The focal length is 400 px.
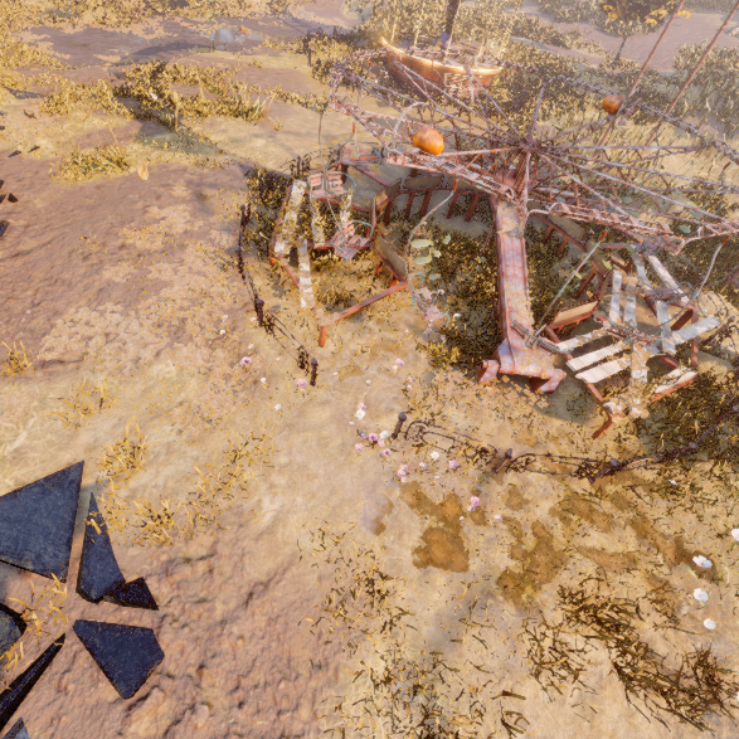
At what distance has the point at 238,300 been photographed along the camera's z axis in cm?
948

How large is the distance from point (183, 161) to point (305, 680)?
49.2 feet

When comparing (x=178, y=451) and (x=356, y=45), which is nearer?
(x=178, y=451)

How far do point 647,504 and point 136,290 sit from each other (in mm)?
11539

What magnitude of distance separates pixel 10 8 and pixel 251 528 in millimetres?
32045

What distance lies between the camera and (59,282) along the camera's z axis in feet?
30.2

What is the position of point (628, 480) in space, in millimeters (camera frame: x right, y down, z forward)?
(5156, 2211, 8178)

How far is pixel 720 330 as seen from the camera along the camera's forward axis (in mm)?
11762

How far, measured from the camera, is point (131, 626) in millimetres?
5358

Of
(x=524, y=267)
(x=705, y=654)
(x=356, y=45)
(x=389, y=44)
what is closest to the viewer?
(x=705, y=654)

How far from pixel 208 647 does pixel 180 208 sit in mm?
10916

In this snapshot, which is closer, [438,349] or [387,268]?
[438,349]

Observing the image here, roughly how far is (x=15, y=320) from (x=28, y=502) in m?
4.66

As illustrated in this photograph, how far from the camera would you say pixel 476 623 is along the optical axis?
583 centimetres

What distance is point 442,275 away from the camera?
447 inches

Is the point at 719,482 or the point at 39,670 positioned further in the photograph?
the point at 719,482

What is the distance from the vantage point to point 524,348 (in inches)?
356

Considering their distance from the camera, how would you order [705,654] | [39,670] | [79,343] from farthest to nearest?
[79,343]
[705,654]
[39,670]

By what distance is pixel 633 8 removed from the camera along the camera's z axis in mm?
28208

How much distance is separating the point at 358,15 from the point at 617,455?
43137mm

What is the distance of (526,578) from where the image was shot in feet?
21.4

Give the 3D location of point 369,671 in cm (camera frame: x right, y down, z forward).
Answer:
(-1, 415, 550)

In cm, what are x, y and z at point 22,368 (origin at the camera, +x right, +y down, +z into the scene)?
(-679, -2, 766)
